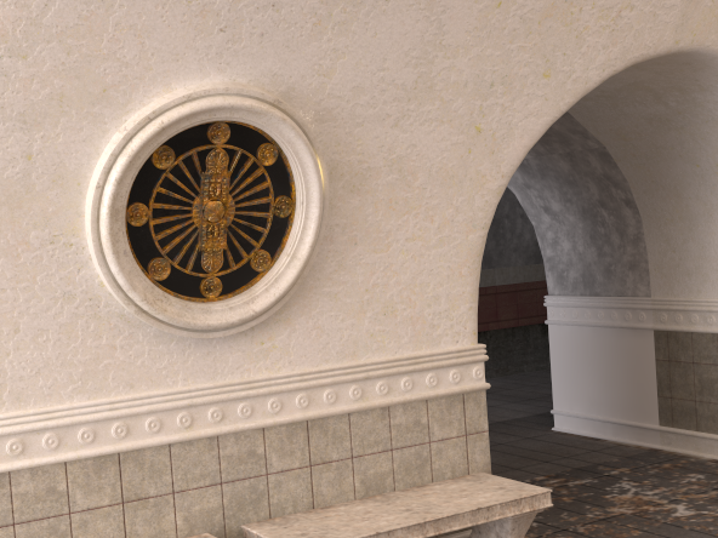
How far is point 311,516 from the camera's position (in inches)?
213

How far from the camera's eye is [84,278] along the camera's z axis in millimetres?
4914

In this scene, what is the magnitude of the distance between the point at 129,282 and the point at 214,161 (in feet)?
2.25

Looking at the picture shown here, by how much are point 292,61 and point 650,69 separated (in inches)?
113

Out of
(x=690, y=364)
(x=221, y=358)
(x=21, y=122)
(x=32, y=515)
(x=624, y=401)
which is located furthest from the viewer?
(x=624, y=401)

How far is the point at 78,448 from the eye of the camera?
496 cm

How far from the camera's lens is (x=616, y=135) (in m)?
8.14

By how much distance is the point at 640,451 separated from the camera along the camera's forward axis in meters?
8.62

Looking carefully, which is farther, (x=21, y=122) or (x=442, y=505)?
(x=442, y=505)

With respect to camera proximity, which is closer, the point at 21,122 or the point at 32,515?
the point at 21,122

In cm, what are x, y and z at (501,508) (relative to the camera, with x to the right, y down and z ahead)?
(72, 122, 544)

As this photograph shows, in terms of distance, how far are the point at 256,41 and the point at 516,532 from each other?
2837mm

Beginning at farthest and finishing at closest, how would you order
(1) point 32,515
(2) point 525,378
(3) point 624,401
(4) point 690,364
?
(2) point 525,378 > (3) point 624,401 > (4) point 690,364 > (1) point 32,515

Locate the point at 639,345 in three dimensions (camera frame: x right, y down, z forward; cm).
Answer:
(230, 63, 877)

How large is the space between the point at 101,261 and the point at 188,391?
31.5 inches

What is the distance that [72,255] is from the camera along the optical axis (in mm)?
4862

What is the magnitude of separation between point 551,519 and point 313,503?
198 centimetres

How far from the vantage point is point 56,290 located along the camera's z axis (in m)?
4.86

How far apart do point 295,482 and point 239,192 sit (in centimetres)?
153

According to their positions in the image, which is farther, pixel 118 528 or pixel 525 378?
pixel 525 378

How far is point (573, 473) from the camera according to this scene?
26.4 feet

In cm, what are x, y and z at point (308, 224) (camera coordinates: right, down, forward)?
(-25, -22, 537)

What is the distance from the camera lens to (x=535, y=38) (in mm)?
5659
